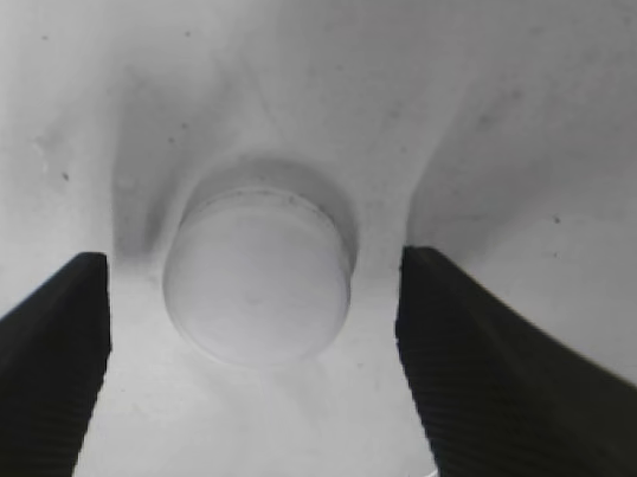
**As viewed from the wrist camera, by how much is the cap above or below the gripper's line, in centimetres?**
Up: 0.5 cm.

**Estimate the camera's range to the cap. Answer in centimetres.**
11.6 cm.

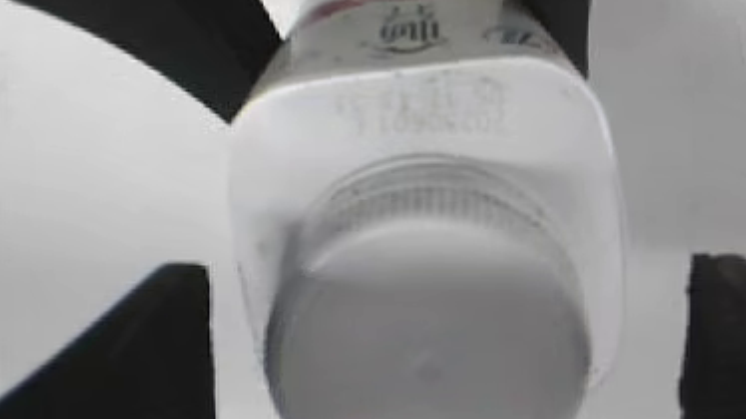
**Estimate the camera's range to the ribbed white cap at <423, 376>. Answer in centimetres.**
11.4 cm.

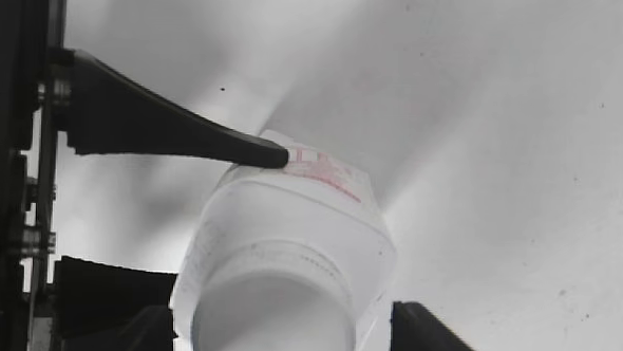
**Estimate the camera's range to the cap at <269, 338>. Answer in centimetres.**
11.7 cm.

